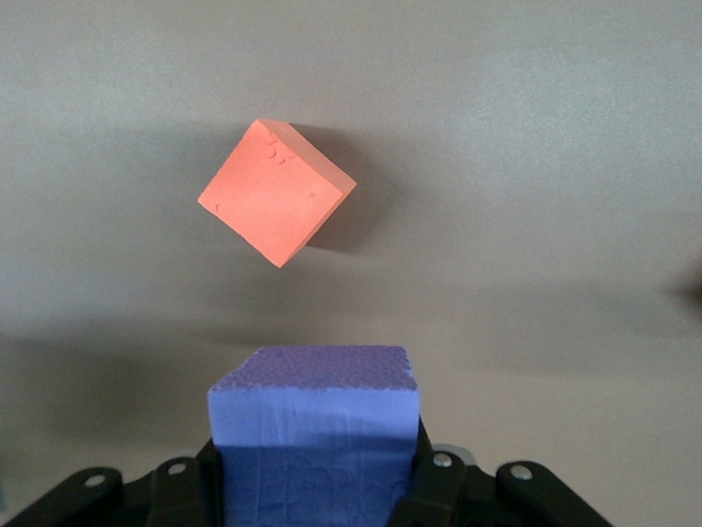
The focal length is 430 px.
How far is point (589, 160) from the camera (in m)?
0.263
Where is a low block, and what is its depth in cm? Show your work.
Pixel: (315, 423)
Opposite edges: (212, 436), (416, 436)
Apparent span = 416 - 212 = 204 px
Actual span: about 5.9 cm
Depth = focal length * actual span / apparent span = 430 * 5.9 / 204 = 12.4 cm
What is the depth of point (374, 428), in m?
0.117
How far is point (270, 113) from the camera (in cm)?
28.3
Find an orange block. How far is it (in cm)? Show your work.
Pixel: (276, 189)
Opposite edges: (232, 154), (320, 226)
Apparent span = sqrt((320 - 232)^2 + (226 - 154)^2) = 114 px
Actual span: about 6.3 cm
Depth = focal length * actual span / apparent span = 430 * 6.3 / 114 = 23.8 cm
